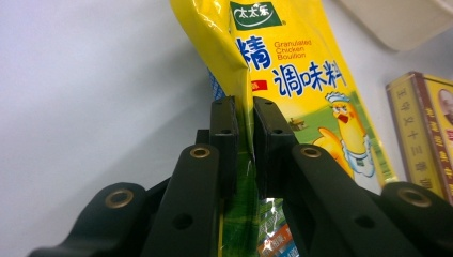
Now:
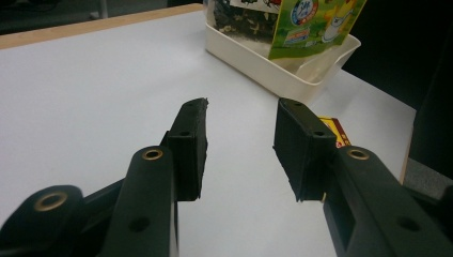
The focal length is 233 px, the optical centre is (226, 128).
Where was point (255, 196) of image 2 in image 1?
hidden
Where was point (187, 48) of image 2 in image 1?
out of view
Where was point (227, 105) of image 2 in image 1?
hidden
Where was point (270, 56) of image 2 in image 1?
out of view
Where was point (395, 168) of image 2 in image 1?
out of view
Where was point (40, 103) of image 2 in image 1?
out of view
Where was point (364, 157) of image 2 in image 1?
on the gripper
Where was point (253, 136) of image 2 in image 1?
hidden
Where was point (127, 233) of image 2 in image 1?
on the gripper
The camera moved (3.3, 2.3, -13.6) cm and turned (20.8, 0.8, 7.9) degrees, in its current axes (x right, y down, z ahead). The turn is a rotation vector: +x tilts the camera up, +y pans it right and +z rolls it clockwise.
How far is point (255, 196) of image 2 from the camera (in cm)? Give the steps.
Same point in image 1: hidden, so can't triangulate
Depth by eye ~ 24.3 cm
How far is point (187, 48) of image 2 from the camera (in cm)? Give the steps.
Same point in image 1: out of view, so can't triangulate
Depth by eye ~ 42.2 cm
